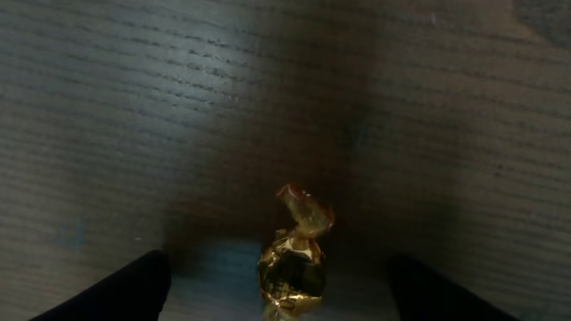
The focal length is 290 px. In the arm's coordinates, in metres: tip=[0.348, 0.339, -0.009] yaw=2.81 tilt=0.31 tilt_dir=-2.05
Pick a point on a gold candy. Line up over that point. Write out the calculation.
Gold candy: at (293, 262)
Spot straight below the gripper: (287, 249)
Gap right in the picture ≈ 0.002 m
Gap up in the picture ≈ 0.006 m (as if seen from straight overhead; perspective puts the point's pixel below the landing spot)
Picture right, in the arm's axes = (cos(yaw), sin(yaw)) = (cos(2.81), sin(2.81)) = (-0.946, 0.326)
Picture up, in the arm's axes = (-sin(yaw), cos(yaw)) = (-0.326, -0.946)
Move = gap right × picture right + gap up × picture up = 0.002 × (-0.946, 0.326) + 0.006 × (-0.326, -0.946) = (-0.004, -0.005) m
Goal = tip + move = (0.348, 0.339) + (-0.004, -0.005) = (0.344, 0.334) m
Distance to move = √((-0.004)² + (-0.005)²) = 0.006 m
Lined up already (within 0.02 m)? 0.006 < 0.02, so yes
